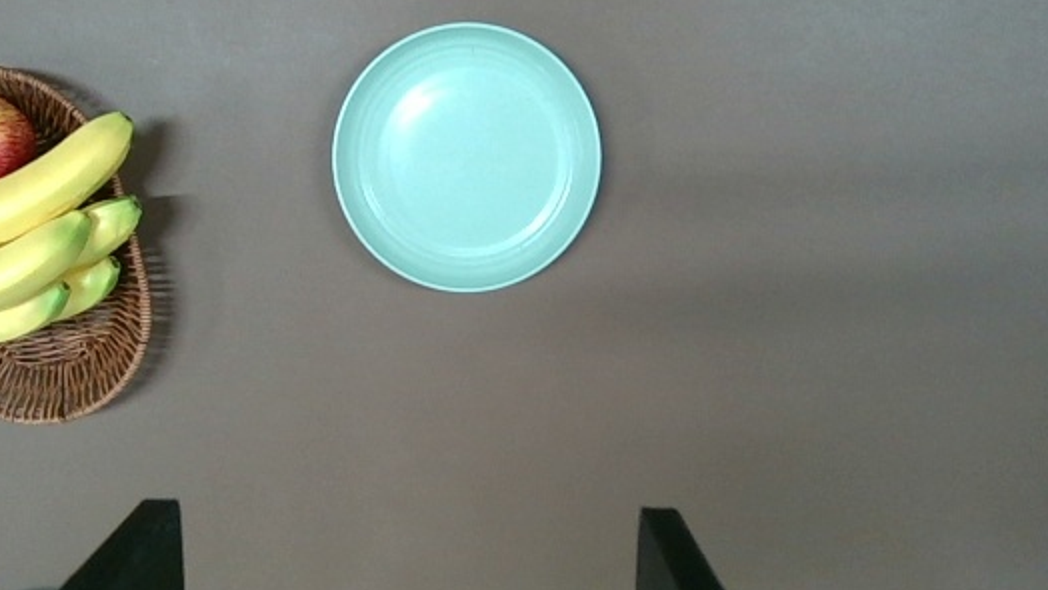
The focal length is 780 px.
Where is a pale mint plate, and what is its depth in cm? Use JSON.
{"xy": [469, 157], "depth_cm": 59.1}
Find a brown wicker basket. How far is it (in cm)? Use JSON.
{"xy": [37, 381], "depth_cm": 62.6}
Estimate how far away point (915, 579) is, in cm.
66.3
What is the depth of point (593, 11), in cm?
57.5
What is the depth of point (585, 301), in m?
0.620
